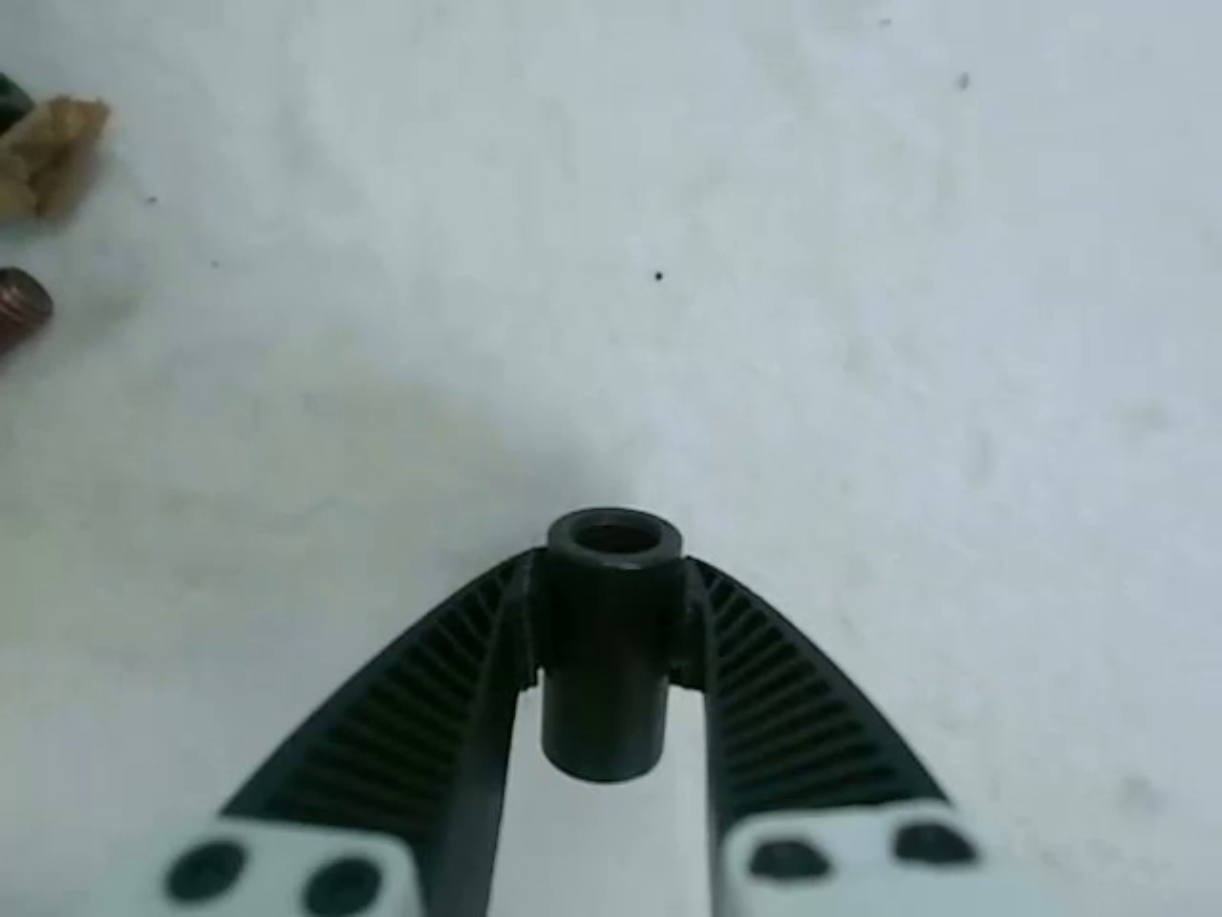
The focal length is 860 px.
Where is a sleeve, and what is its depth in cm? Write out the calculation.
Location: (613, 658)
Endpoints: (623, 509), (623, 782)
Span in the image = 782 - 509 = 273 px
Real span ≈ 4.0 cm
Depth = focal length × real span / span in the image = 860 × 4.0 / 273 = 12.6 cm
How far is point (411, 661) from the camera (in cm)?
10.6
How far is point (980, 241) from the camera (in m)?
0.13
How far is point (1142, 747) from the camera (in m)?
0.15
